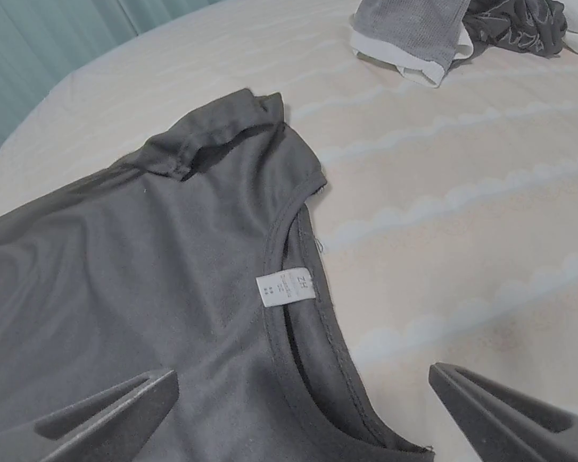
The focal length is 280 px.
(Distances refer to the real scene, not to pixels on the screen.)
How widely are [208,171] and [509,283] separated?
241mm

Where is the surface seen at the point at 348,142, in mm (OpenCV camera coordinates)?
(51, -76, 228)

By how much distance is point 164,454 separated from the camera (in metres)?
0.122

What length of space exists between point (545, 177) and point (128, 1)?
5.811 feet

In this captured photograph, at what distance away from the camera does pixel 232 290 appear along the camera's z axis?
6.89 inches

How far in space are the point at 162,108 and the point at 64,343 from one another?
1.094 feet

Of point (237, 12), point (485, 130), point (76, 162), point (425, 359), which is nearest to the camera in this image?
point (425, 359)

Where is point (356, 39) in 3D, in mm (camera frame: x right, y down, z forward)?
(84, -243, 303)

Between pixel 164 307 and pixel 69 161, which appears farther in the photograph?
pixel 69 161

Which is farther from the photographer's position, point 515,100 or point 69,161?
point 69,161

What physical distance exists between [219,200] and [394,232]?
136 mm

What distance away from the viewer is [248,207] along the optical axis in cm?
20.3

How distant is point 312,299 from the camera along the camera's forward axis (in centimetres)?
15.8

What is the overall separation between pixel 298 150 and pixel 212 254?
108mm

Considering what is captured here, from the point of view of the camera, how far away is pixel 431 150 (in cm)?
20.2

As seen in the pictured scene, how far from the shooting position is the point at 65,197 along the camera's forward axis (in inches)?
11.76

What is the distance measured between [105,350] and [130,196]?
154mm

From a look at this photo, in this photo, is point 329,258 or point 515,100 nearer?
point 329,258

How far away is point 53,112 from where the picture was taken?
657mm

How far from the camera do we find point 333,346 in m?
0.142

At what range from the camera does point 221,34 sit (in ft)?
1.754

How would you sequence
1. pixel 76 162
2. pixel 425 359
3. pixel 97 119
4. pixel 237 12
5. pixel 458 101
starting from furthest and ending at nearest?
pixel 237 12 → pixel 97 119 → pixel 76 162 → pixel 458 101 → pixel 425 359

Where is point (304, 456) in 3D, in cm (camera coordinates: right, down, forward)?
(0.7, 10.8, 10.9)
